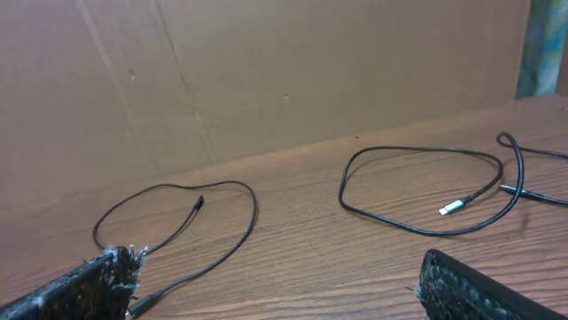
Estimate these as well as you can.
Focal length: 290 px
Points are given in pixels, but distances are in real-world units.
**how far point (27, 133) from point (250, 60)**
514 millimetres.

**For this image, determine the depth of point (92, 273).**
74 millimetres.

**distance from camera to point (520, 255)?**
280 millimetres.

